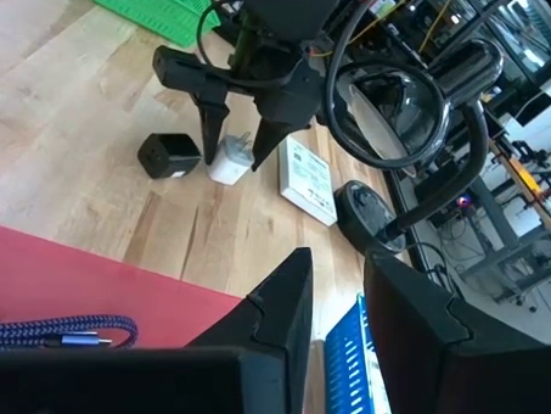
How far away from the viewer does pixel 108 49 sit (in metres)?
0.42

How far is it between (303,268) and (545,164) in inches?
162.62

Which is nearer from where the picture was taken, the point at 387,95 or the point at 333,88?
the point at 333,88

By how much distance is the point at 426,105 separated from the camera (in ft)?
1.29

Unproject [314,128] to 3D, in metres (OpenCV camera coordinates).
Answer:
(0.067, -0.133, 0.671)

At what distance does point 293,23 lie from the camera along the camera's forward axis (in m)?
0.27

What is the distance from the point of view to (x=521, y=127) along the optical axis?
3564 mm

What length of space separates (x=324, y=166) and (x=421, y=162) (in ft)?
0.58

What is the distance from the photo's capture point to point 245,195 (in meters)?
0.43

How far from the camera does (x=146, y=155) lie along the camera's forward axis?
0.36m

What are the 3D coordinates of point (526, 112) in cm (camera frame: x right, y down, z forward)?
(227.7, -85.7, 340.0)

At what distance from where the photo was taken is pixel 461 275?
300.3 cm

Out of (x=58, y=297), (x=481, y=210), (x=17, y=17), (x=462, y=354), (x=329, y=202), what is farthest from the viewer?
(x=481, y=210)

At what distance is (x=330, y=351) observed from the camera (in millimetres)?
350

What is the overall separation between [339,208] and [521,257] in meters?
3.19

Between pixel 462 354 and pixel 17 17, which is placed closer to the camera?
pixel 462 354

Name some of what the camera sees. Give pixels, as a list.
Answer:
- blue braided cable [31,337]

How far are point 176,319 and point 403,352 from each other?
0.20 meters
